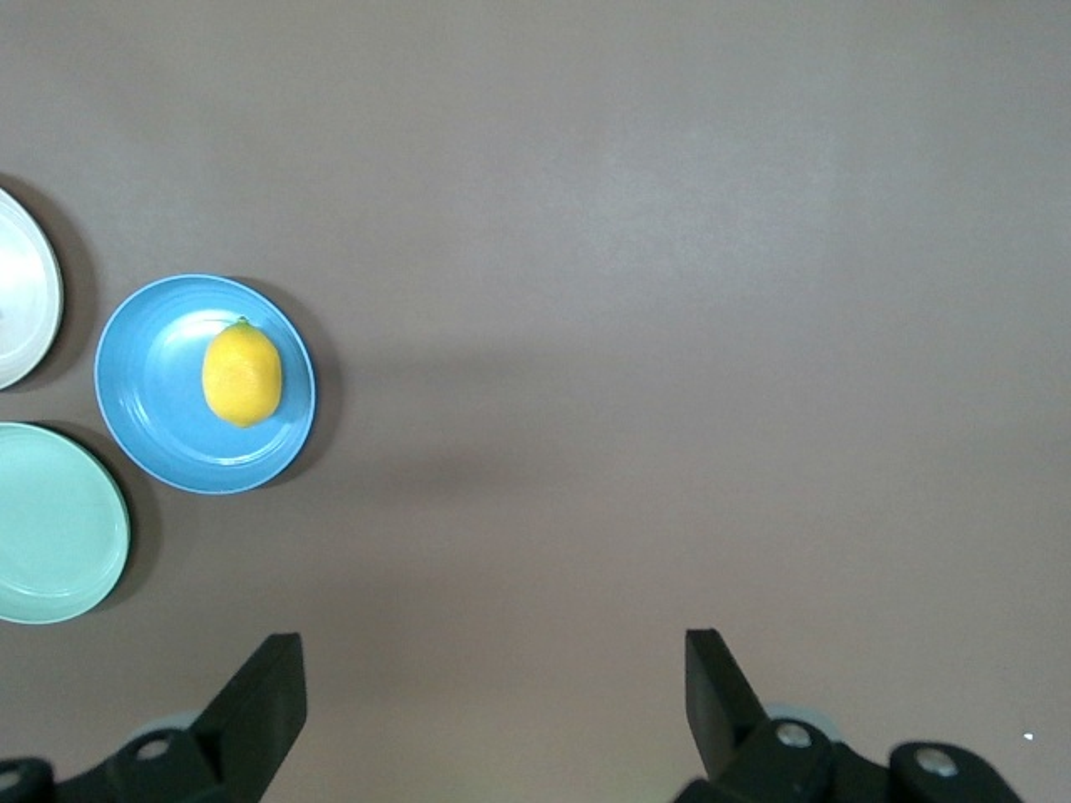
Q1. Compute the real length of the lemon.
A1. approx. 94 millimetres

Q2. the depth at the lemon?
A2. approx. 535 millimetres

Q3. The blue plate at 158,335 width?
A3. approx. 201 millimetres

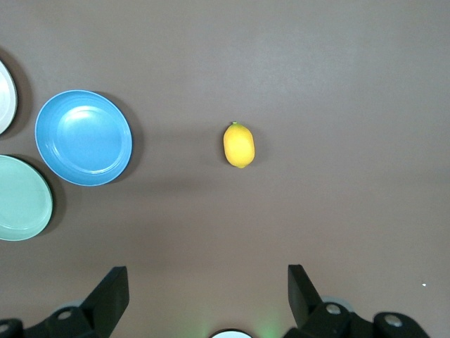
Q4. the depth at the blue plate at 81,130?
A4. approx. 581 millimetres

